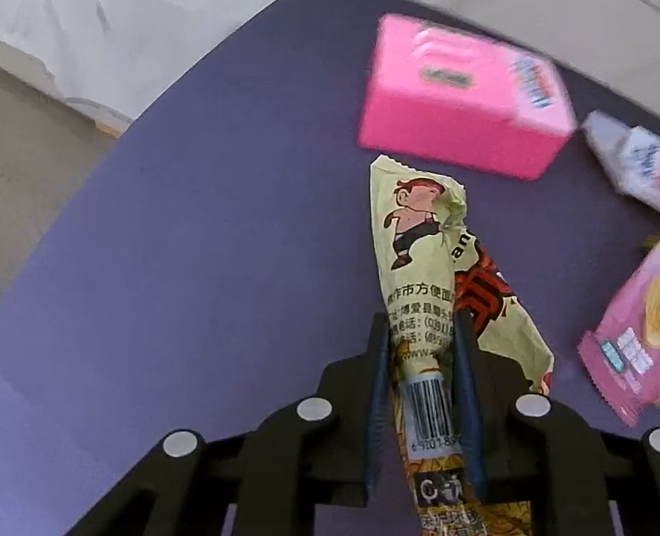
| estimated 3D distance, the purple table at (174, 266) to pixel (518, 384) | 14.3 centimeters |
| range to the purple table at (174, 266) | 17.7 centimeters |
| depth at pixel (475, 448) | 7.0 centimeters |
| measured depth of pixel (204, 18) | 40.8 centimeters |
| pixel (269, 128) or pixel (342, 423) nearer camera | pixel (342, 423) |
